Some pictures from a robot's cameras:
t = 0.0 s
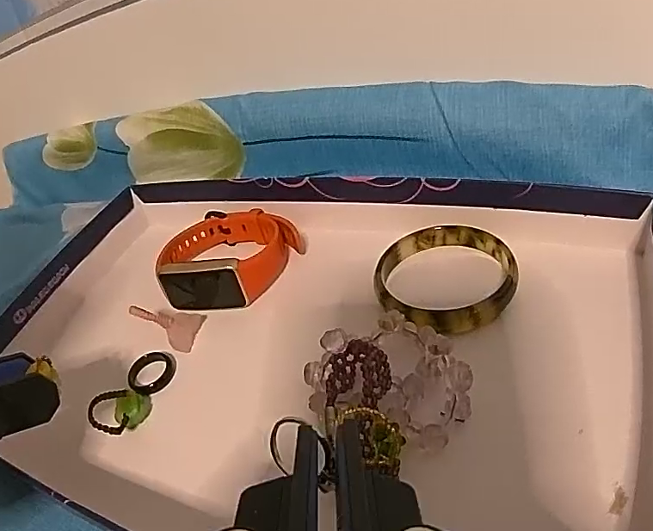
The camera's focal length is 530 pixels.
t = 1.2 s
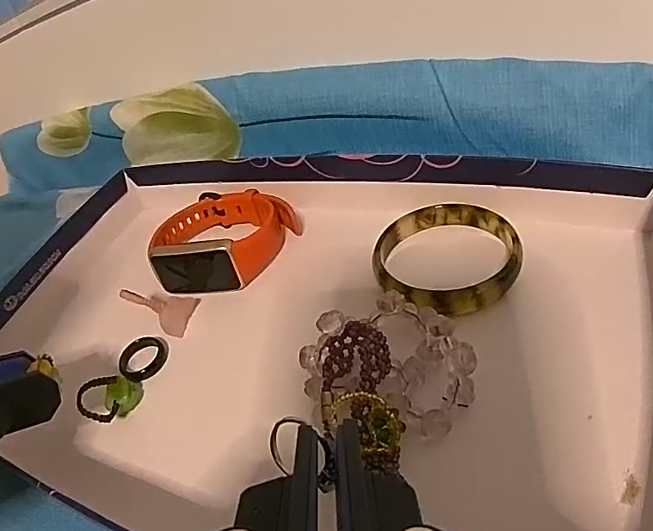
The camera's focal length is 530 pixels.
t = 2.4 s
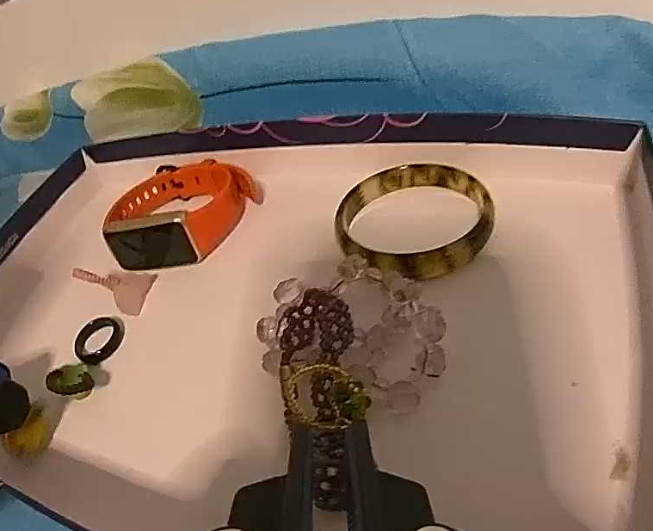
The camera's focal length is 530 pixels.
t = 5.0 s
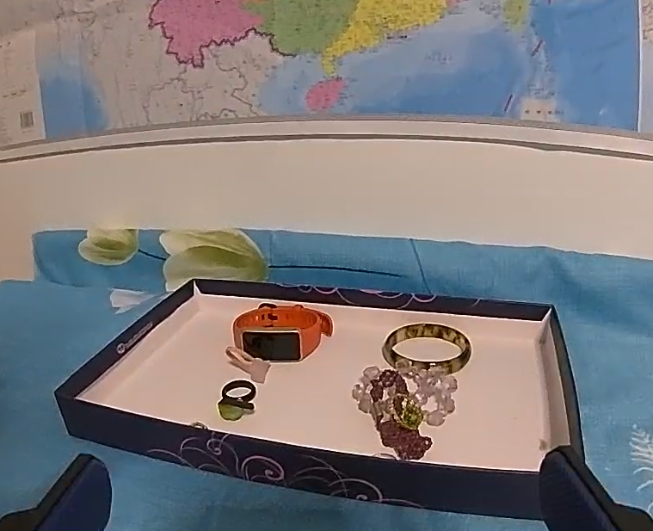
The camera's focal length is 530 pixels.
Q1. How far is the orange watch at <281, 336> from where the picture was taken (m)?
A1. 0.358 metres

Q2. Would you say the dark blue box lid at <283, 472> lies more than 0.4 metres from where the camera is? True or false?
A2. false

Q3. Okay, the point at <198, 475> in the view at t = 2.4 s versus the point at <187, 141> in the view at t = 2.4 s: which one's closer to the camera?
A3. the point at <198, 475> in the view at t = 2.4 s

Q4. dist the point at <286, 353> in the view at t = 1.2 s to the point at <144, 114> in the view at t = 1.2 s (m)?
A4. 0.268 metres

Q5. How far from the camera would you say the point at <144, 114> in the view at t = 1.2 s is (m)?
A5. 0.380 metres

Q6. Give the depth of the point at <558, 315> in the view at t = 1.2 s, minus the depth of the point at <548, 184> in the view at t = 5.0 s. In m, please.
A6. -0.246 metres

